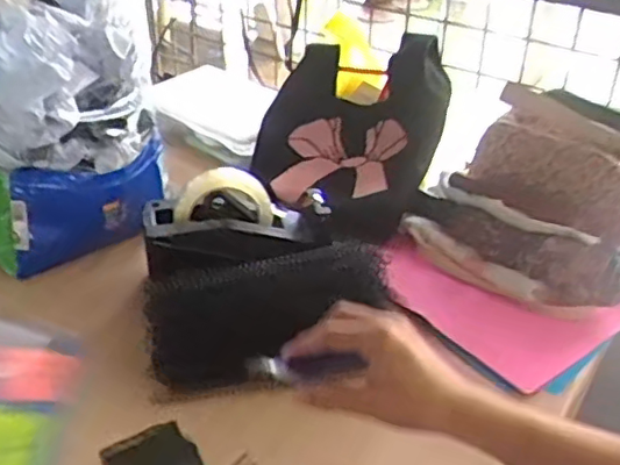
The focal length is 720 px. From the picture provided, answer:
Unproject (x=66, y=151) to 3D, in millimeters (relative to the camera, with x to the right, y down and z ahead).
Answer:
(-258, -86, 754)

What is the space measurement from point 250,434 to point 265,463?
3.1cm

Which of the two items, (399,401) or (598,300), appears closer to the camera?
(399,401)

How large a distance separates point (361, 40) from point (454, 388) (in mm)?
716

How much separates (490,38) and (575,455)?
27.53 inches

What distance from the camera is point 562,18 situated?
38.85 inches

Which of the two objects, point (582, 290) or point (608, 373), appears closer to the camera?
point (582, 290)

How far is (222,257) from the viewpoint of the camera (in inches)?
30.27

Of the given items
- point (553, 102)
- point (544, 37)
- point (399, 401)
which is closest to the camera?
point (399, 401)

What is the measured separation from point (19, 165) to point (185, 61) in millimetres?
651

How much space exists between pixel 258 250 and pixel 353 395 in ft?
0.989

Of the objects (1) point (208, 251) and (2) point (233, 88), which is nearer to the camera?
(1) point (208, 251)

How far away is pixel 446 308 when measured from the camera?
2.687 ft

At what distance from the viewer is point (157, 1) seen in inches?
53.23

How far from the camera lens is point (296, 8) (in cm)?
109.6

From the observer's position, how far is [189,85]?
136.2cm

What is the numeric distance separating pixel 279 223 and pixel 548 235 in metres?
0.321

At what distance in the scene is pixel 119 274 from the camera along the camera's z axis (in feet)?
2.805

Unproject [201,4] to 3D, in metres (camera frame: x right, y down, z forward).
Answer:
(-0.190, -0.402, 1.255)

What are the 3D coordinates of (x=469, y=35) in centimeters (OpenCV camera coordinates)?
(23.1, -28.6, 104.4)

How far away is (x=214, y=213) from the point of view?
2.689 ft

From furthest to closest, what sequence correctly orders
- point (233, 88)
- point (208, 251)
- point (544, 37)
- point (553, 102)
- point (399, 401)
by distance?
point (233, 88) > point (544, 37) > point (553, 102) > point (208, 251) > point (399, 401)

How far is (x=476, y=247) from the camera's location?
907 mm
